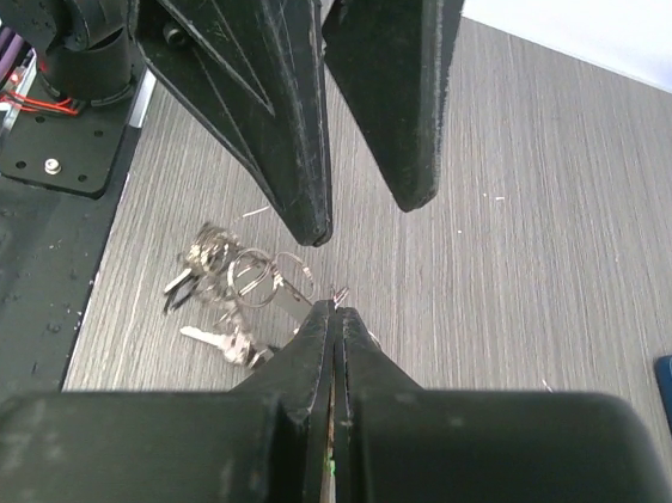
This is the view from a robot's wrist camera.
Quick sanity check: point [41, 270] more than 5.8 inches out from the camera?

yes

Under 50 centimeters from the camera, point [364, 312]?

yes

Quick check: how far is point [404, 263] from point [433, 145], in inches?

approx. 10.1 inches

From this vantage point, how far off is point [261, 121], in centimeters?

approx. 12.7 centimeters

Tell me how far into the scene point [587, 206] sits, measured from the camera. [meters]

approx. 0.493 meters

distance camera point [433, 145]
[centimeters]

approx. 14.8 centimeters

